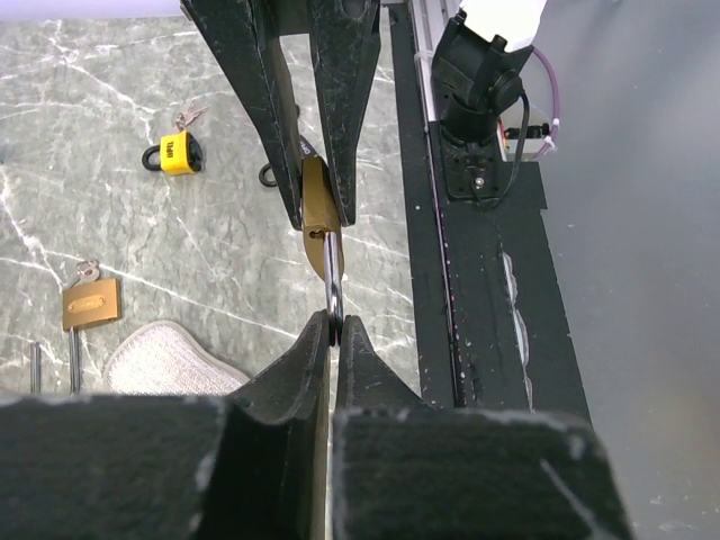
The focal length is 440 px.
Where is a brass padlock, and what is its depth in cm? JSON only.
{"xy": [91, 304], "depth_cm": 45.2}
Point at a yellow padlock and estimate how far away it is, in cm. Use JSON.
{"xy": [181, 152], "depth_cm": 50.8}
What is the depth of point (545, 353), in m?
0.436
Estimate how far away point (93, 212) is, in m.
0.512
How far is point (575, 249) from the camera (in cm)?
48.0
